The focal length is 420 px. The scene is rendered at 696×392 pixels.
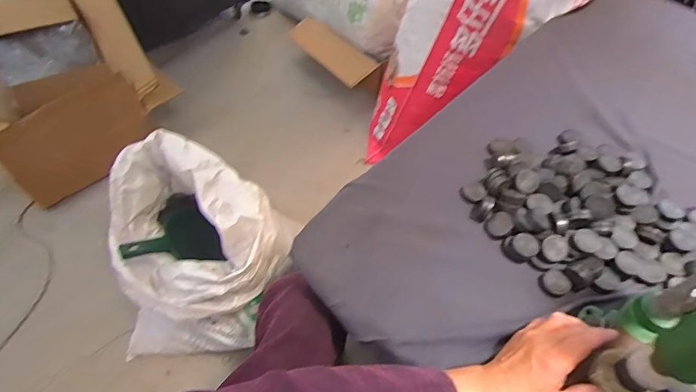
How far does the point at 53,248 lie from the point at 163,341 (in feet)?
1.559

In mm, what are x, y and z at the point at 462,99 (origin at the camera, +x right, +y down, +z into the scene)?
(189, -158, 699)

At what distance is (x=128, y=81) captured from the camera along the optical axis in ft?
4.005

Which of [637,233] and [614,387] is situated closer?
[614,387]

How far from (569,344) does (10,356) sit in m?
1.157

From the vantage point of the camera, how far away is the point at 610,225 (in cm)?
56.5

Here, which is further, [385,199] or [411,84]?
[411,84]

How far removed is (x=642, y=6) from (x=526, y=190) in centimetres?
53.0

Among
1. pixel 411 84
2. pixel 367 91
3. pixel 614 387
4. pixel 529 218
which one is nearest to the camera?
pixel 614 387

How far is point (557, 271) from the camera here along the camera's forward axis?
1.759ft

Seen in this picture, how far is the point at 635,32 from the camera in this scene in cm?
80.8

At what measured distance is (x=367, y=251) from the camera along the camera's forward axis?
567 mm

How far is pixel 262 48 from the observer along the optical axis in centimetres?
162.0

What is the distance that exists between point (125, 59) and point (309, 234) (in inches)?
35.97

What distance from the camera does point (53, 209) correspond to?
1218mm

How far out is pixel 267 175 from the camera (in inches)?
50.07

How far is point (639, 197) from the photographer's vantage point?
0.585 m

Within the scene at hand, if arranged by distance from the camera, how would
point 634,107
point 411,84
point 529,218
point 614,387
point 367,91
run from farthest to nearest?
point 367,91
point 411,84
point 634,107
point 529,218
point 614,387

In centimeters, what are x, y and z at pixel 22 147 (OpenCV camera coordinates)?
(-90.0, -13.5, 117.6)

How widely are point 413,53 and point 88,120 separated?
947 millimetres

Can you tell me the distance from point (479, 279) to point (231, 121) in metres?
1.081

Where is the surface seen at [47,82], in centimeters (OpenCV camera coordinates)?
(-85.8, -32.3, 121.0)
